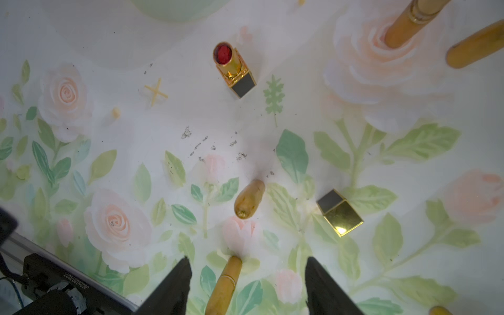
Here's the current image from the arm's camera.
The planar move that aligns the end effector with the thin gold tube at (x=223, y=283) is two centimetres to the left and nine centimetres down.
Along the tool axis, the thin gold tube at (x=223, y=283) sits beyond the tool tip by four centimetres.
